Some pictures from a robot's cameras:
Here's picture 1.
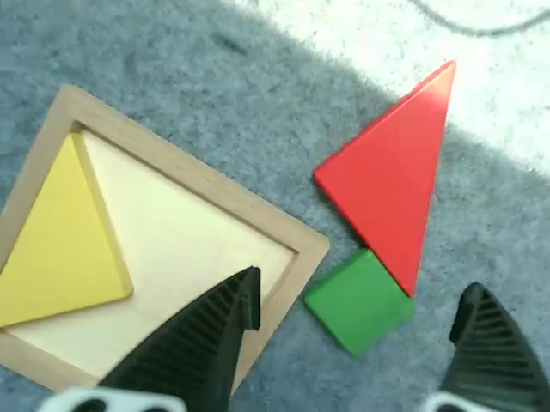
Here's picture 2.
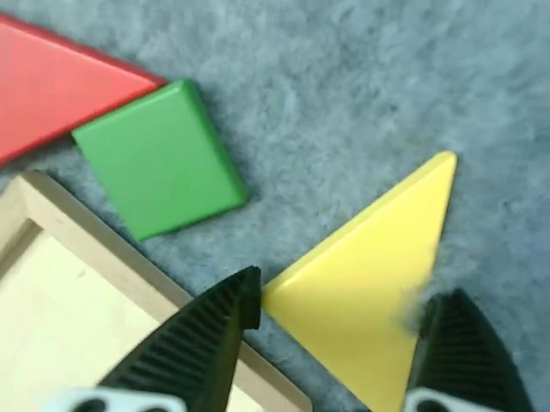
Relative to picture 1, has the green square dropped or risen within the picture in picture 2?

risen

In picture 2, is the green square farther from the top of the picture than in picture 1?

no

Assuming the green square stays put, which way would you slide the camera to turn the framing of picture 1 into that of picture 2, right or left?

right

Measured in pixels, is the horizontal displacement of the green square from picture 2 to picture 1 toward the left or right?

right

